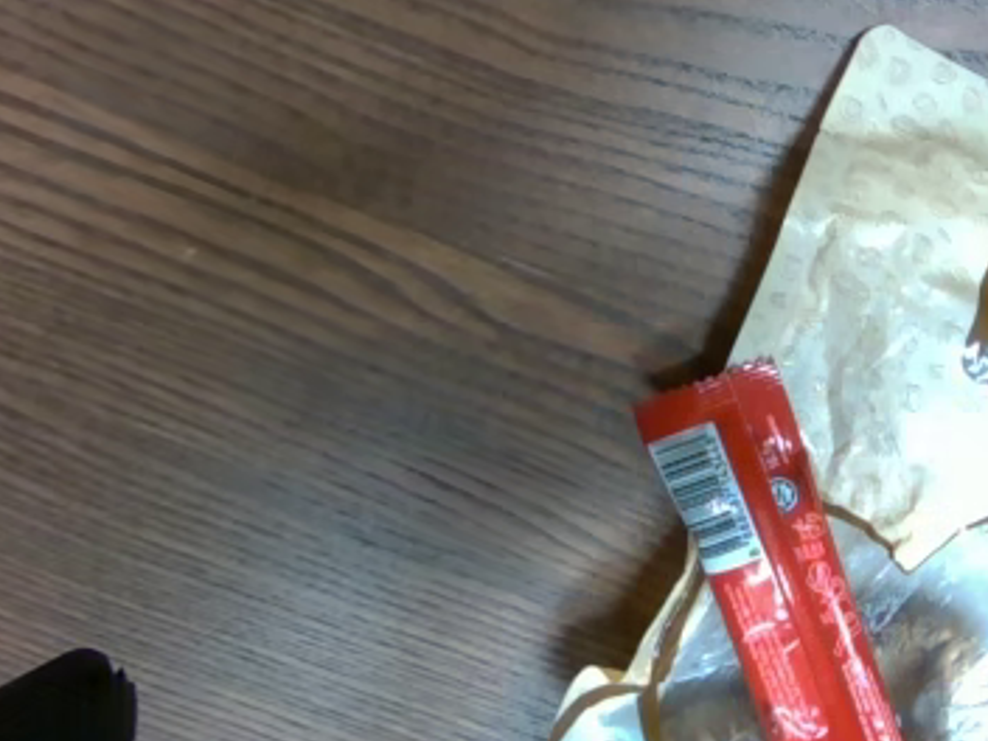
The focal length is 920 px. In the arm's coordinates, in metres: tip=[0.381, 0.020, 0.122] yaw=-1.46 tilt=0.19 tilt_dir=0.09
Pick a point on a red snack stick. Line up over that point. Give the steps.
Red snack stick: pixel (719, 425)
Spot straight below the gripper: (588, 382)
Gap right in the picture ≈ 0.029 m
Gap up in the picture ≈ -0.003 m
Picture right, in the arm's axes = (cos(yaw), sin(yaw)) = (cos(-1.46), sin(-1.46)) = (0.111, -0.994)
Picture up, in the arm's axes = (-sin(yaw), cos(yaw)) = (0.994, 0.111)
Move = gap right * picture right + gap up * picture up = 0.029 * (0.111, -0.994) + (-0.003) * (0.994, 0.111) = (0.000, -0.029) m
Goal = tip + move = (0.381, 0.020) + (0.000, -0.029) = (0.381, -0.009) m
Distance to move = sqrt(0.000^2 + (-0.029)^2) = 0.029 m
Lined up to begin with (within 0.02 m)? 0.029 >= 0.02, so no
